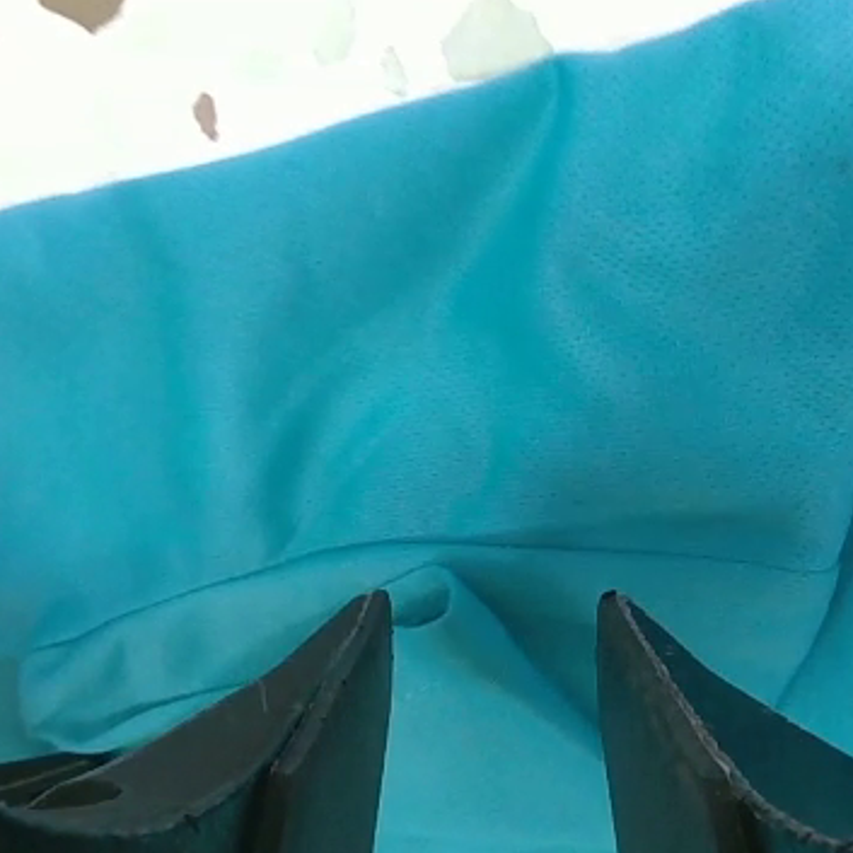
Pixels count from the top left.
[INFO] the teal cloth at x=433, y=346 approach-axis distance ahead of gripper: 5.3 cm
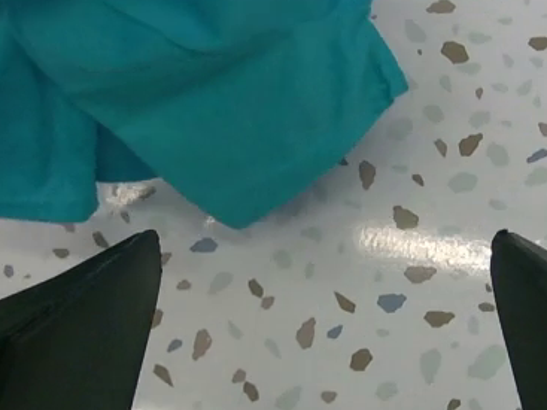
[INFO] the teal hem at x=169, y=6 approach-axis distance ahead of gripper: 14.3 cm
